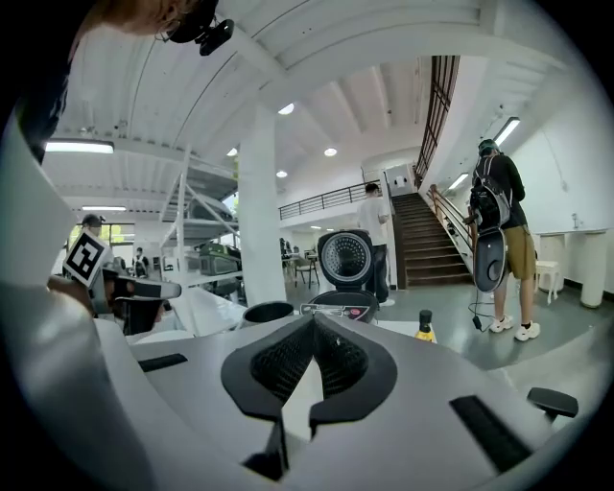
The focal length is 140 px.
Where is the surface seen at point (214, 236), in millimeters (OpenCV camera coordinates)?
(-1207, -100, 1543)

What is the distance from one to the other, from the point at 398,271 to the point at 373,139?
18.679ft

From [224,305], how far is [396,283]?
100.47 inches

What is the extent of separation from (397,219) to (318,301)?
2.236m

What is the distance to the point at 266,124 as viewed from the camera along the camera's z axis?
3.714 feet

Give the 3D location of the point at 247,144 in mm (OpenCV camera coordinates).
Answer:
(-599, -896, 1068)

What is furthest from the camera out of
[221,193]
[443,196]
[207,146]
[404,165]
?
[404,165]

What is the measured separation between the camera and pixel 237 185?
1274 mm

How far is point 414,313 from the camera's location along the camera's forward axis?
1.484 meters

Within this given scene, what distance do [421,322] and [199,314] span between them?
1.745 m

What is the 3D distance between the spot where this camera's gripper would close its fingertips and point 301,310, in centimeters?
36.2

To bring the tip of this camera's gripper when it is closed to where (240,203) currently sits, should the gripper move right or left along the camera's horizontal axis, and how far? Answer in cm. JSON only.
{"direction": "left", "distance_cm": 60.1}

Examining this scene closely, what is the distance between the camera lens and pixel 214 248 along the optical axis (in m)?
0.981

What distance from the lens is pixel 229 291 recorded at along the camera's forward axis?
282.1 cm

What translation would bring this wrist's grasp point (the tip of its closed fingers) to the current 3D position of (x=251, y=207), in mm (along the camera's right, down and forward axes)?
(-461, -331, 909)

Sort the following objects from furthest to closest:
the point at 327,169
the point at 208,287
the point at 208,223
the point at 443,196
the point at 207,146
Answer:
the point at 327,169 > the point at 443,196 > the point at 208,287 > the point at 207,146 > the point at 208,223

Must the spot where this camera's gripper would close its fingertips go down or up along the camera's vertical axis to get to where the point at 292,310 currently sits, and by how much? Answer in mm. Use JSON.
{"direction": "down", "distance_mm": 257}

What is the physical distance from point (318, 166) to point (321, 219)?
100.72 inches

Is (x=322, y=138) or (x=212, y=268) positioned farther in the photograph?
(x=322, y=138)

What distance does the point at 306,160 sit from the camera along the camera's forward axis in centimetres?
650.7

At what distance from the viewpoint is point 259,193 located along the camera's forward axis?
3.478 feet

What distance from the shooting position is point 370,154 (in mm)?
5335

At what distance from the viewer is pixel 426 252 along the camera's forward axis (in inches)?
102.44

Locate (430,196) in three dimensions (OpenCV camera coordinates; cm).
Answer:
(363.5, -152.5, 369.4)

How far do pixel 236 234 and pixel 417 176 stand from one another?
634.6cm

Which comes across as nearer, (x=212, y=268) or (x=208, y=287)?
(x=212, y=268)

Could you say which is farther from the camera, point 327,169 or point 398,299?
point 327,169
